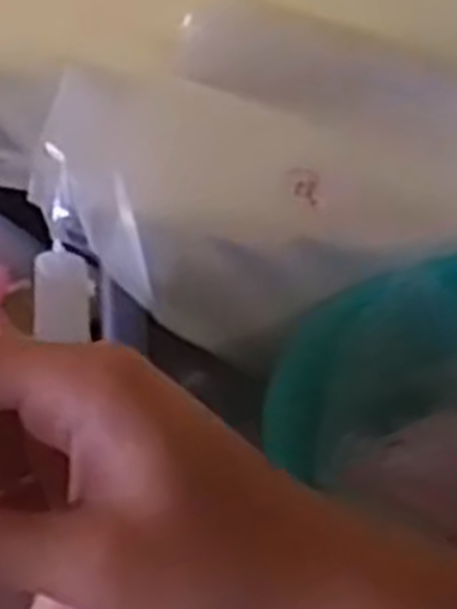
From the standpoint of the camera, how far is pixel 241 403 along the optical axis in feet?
1.633

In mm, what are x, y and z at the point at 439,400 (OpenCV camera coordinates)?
(108, 50, 576)

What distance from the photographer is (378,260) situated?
52.7 centimetres

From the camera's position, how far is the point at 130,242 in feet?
1.568

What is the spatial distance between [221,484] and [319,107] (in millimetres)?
322

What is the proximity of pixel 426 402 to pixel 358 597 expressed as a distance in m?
0.312

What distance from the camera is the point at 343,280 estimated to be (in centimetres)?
52.6

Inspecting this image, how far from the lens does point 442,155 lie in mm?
551

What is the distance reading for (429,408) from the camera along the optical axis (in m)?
0.577

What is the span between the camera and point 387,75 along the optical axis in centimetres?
55.6

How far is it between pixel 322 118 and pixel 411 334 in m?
0.112

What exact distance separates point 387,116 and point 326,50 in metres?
0.044

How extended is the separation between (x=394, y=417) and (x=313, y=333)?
9.2 cm

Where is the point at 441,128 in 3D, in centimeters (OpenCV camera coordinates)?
(10.0, -8.2, 55.5)

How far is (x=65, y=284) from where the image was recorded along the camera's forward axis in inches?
20.84

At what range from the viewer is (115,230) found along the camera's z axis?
1.561 ft

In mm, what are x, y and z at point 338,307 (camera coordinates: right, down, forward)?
(50, 2, 519)

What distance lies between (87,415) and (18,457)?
0.049m
